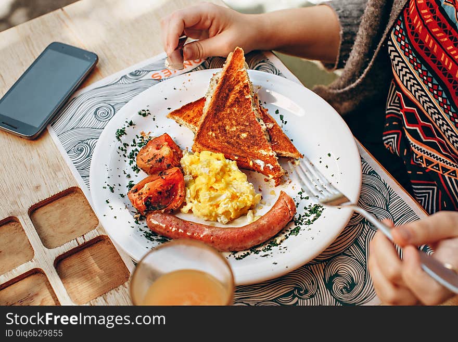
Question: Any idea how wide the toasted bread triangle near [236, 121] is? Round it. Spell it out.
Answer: eight centimetres

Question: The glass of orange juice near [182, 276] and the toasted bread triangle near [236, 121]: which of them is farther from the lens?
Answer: the toasted bread triangle

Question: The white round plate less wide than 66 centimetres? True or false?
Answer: true

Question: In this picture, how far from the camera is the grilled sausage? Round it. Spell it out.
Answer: fifty-seven centimetres

